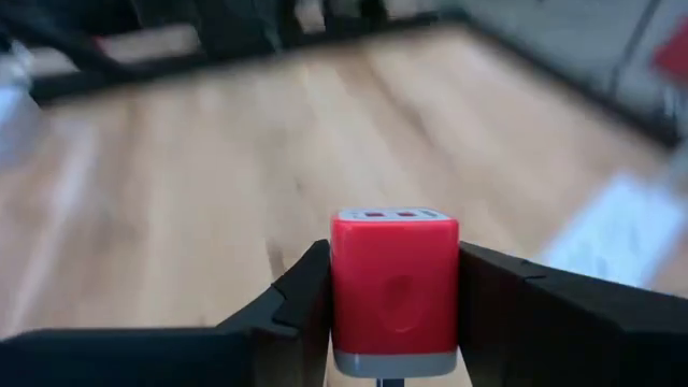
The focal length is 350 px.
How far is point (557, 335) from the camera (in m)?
0.05
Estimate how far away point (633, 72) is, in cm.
111.6
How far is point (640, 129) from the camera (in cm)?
33.0
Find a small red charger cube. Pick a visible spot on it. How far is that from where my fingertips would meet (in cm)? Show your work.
Where the fingertips would meet: pixel (378, 255), depth ≈ 10.9 cm
Small red charger cube: pixel (395, 282), depth ≈ 8.2 cm
Forward = object depth - fingertip depth = 8.2 - 10.9 = -2.7 cm
Right of the fingertips ≈ 0.1 cm
Down from the fingertips ≈ 0.2 cm
Total distance = √(forward² + right² + down²) = √((-2.7)² + 0.1² + 0.2²) = 2.7 cm
